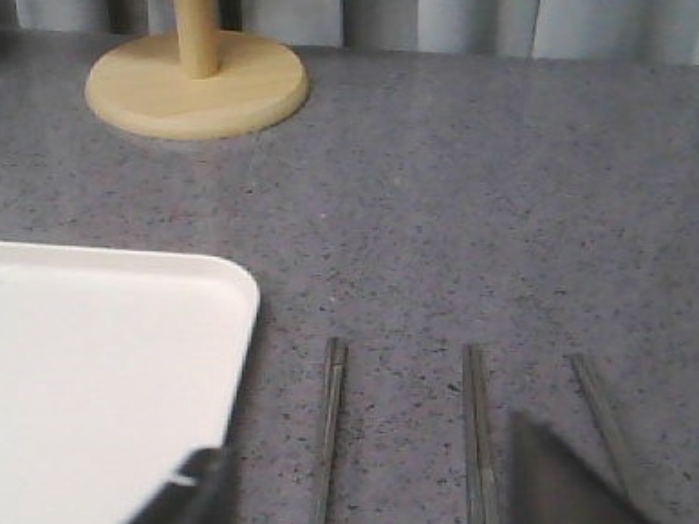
* **the spot at (219,411) depth (from camera):** 366 millimeters
* **larger camera distance the spot at (297,427) or the spot at (336,224):** The spot at (336,224)
* **farther item, the spot at (681,132) vs the spot at (474,13):** The spot at (474,13)
* **Euclidean distance the spot at (35,167) to the spot at (681,132):** 403 millimeters
* **depth to the spot at (35,167):** 526 millimeters
